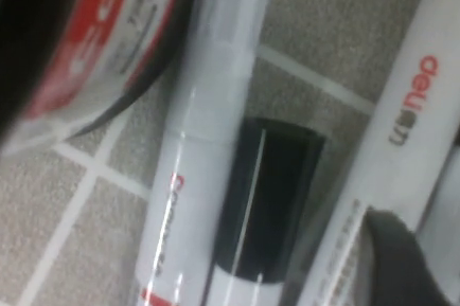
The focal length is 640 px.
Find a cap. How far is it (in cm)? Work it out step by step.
Position in the image: (277, 154)
Edge pixels: (243, 278), (285, 124)
Size in pixels = √((285 − 243)² + (278 − 124)²) = 160 px
Actual size ≈ 3.1 cm
Depth = focal length × actual size / size in pixels = 640 × 3.1 / 160 = 12.4 cm
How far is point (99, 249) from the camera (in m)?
0.137
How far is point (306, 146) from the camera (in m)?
0.119
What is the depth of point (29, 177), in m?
0.136
